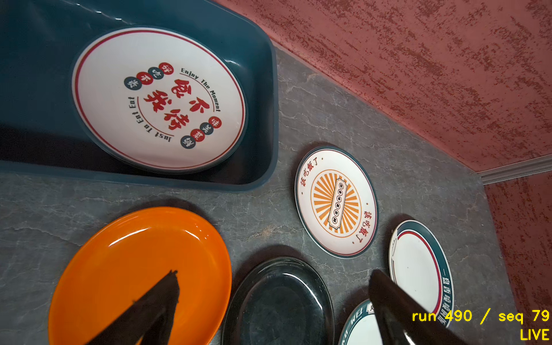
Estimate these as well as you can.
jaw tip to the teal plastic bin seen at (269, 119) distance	0.204 meters
